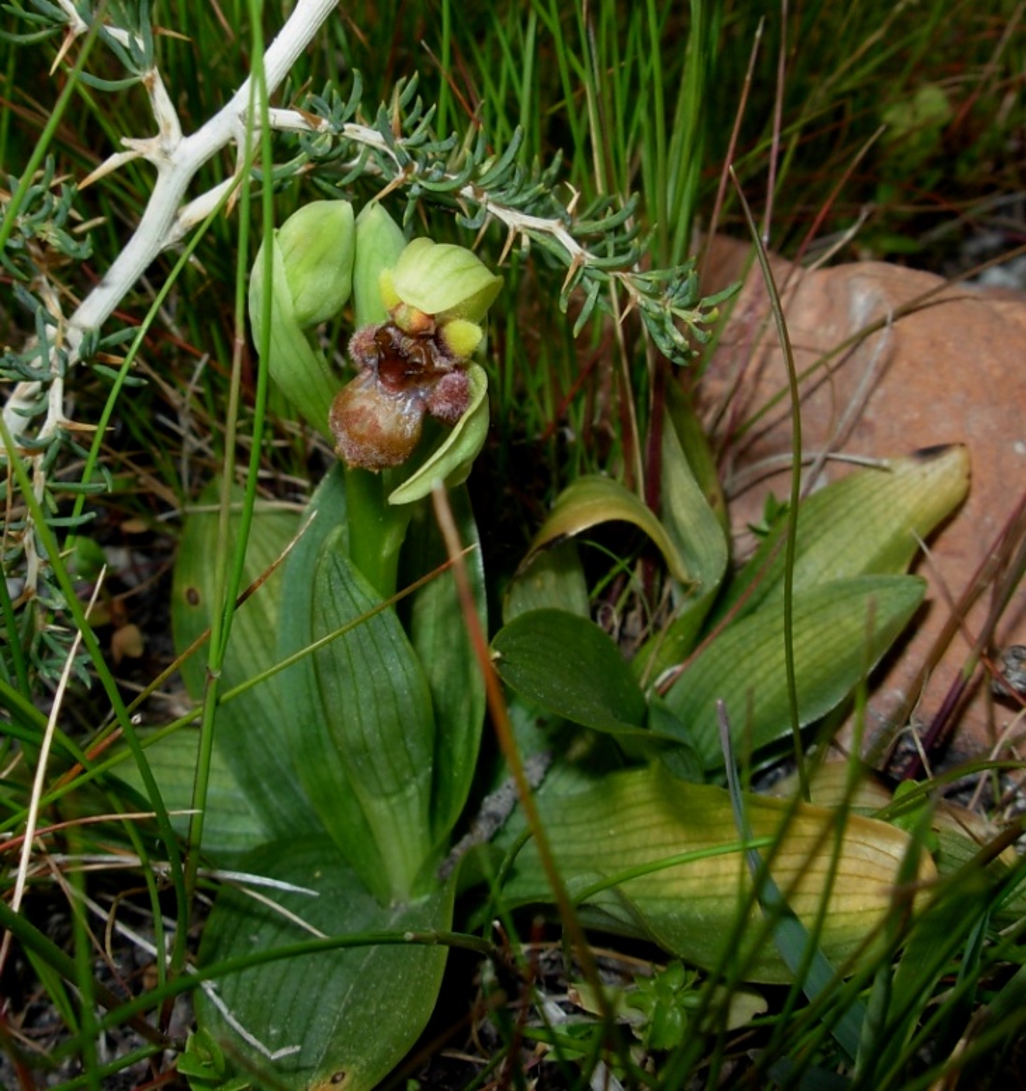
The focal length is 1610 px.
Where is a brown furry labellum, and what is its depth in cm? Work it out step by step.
Position in the image: (395, 395)
Edge pixels: (346, 463), (439, 338)
Span in the image = sqrt((439 - 346)^2 + (463 - 338)^2) = 156 px
Real span ≈ 1.1 cm
Depth = focal length * real span / span in the image = 1610 * 1.1 / 156 = 11.4 cm
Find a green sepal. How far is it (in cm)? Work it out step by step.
Position in the image: (453, 447)
Edge pixels: (412, 502), (486, 376)
Span in the image = sqrt((486 - 412)^2 + (502 - 376)^2) = 146 px
Real span ≈ 1.0 cm
Depth = focal length * real span / span in the image = 1610 * 1.0 / 146 = 11.0 cm
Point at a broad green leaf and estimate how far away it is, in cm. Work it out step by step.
Position in the image: (707, 876)
Edge pixels: (526, 847), (931, 876)
Span in the image = sqrt((931 - 526)^2 + (876 - 847)^2) = 406 px
Real span ≈ 3.1 cm
Depth = focal length * real span / span in the image = 1610 * 3.1 / 406 = 12.3 cm
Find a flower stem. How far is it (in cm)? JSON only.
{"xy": [375, 527], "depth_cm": 12.0}
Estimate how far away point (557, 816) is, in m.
0.134
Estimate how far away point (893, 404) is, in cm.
16.0
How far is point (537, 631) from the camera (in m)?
0.125
